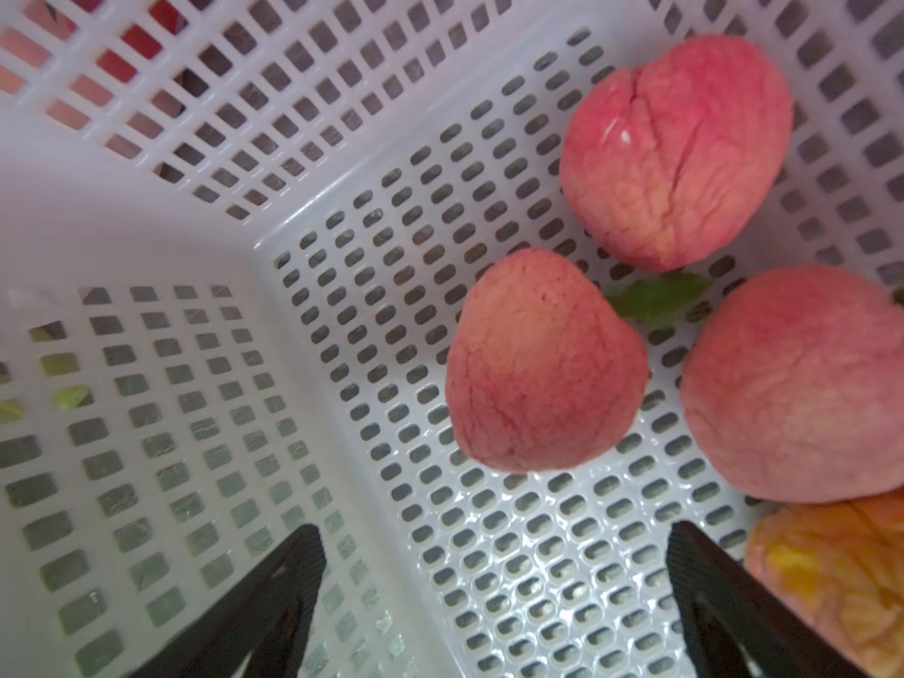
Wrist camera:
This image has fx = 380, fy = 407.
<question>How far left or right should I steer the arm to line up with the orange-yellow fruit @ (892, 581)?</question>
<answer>Right 9.4 cm</answer>
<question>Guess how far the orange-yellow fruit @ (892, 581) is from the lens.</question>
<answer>8.9 cm</answer>
